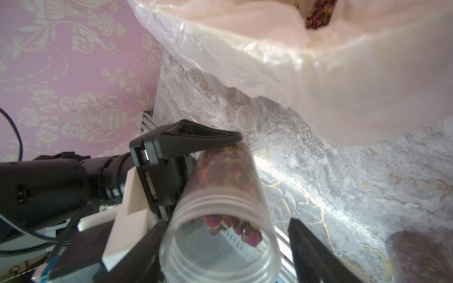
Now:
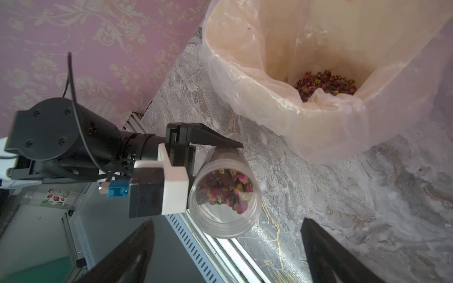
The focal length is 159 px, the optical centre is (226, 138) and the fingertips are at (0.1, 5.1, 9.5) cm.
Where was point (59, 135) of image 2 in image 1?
out of view
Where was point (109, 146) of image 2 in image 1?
[73, 190]
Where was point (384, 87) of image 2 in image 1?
out of view
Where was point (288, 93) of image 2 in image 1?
[271, 23]
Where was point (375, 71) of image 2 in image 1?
out of view
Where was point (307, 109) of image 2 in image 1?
[322, 47]
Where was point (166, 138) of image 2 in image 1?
[134, 161]
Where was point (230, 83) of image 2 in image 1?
[175, 48]
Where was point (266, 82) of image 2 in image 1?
[222, 19]
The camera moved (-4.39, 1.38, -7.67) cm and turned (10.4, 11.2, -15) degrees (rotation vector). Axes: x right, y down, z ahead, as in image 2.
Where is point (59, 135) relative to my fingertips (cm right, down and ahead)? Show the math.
Match in image 1: out of view, so can't triangulate
Depth ≈ 15.4 cm
Right of the camera = (x − centre x) × depth ÷ focal length = (59 − 226) × 15.4 ÷ 159 = -16.2 cm
Down from the camera = (y − centre y) × depth ÷ focal length = (135 − 138) × 15.4 ÷ 159 = -0.3 cm
Offset = (right, down, depth) − fingertips = (-16.2, -0.3, 15.4) − (0.1, 5.1, 9.5) = (-16.3, -5.4, 5.9) cm
Would closing now pinch that exact spot? no
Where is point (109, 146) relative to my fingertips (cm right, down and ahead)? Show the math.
Match in image 1: (73, 190)
Lens distortion: small
With the camera's turn undone = (73, 190) rotated by (-10.4, -11.2, 15) degrees = (-34, 181)
Shift in x = -34 − 109 = -143 px
Pixels from centre = -34 − 226 = -260 px
Depth = (focal length × move right − pixels from centre × move ahead) ÷ shift = (159 × (-4.39) − (-260) × (-7.67)) ÷ (-143) = (-698.01 − 1994.2) ÷ (-143) = -2692.21 ÷ (-143) = 18.8 cm
Right of the camera ≈ -13.9 cm
Down from the camera ≈ 0.8 cm
Offset = (right, down, depth) − fingertips = (-13.9, 0.8, 18.8) − (0.1, 5.1, 9.5) = (-14.0, -4.3, 9.3) cm
Would closing now pinch that exact spot? no
